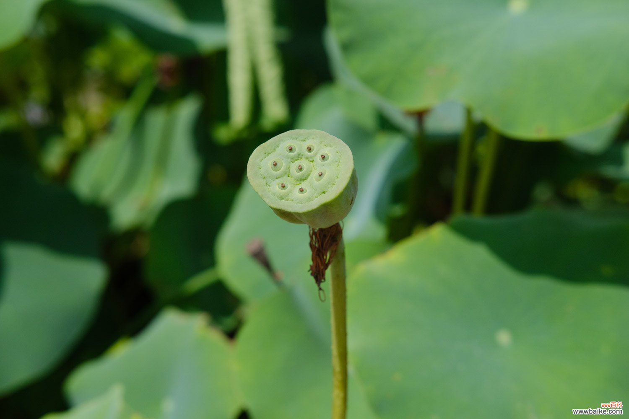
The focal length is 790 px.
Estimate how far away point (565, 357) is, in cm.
87.6
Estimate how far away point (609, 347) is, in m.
0.872
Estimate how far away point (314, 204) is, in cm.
56.2
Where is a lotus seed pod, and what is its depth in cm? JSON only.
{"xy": [304, 177], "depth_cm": 57.3}
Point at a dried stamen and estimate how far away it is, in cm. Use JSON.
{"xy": [323, 250], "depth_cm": 60.5}
